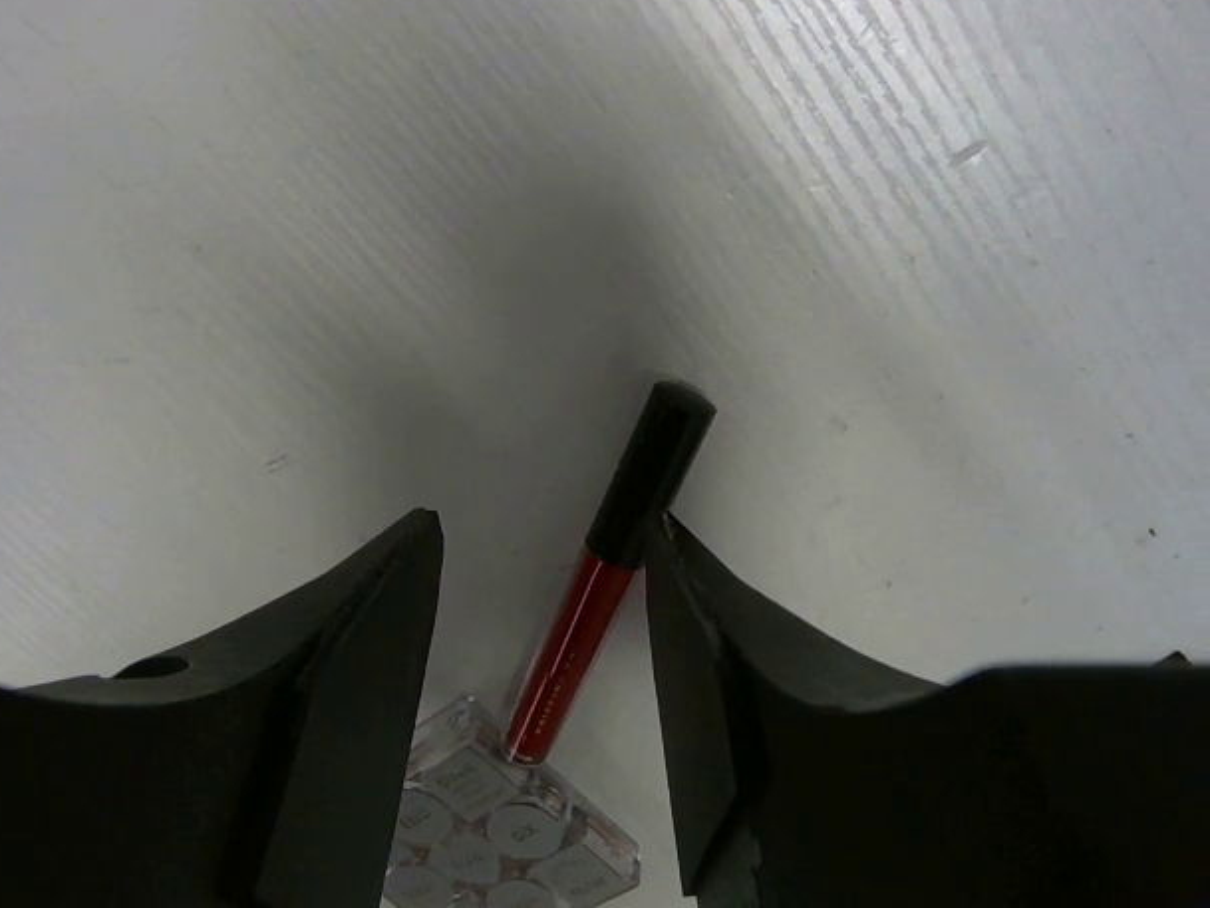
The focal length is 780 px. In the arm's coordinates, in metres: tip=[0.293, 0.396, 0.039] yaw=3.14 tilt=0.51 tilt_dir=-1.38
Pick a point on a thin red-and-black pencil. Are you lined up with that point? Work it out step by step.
Thin red-and-black pencil: at (610, 569)
Spot straight below the gripper: (556, 484)
Error right in the image ≈ 0.013 m
Error up in the image ≈ -0.015 m
Image right, in the arm's axes = (cos(yaw), sin(yaw)) = (cos(3.14), sin(3.14)) = (-1.000, 0.002)
Image up, in the arm's axes = (-sin(yaw), cos(yaw)) = (-0.002, -1.000)
Move = error right × image right + error up × image up = 0.013 × (-1.000, 0.002) + (-0.015) × (-0.002, -1.000) = (-0.013, 0.015) m
New position = tip + move = (0.293, 0.396) + (-0.013, 0.015) = (0.280, 0.411) m
Length of the move = √((-0.013)² + 0.015²) = 0.01985 m
Lined up (within 0.02 m)? 0.01985 < 0.02, so yes
